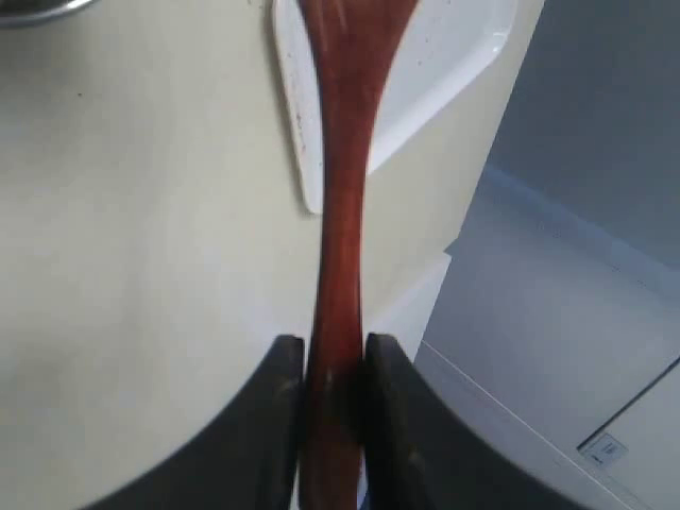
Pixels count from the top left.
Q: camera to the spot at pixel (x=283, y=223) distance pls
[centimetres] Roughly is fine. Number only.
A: 37
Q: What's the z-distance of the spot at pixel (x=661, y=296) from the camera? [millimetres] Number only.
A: 909
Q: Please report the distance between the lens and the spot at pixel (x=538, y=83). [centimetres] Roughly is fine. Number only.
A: 82
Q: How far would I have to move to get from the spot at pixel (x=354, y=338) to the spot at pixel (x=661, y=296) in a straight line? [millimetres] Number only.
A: 980
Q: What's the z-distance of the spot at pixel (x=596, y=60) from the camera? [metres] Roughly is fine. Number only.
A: 0.74
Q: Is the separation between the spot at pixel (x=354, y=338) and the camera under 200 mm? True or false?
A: true
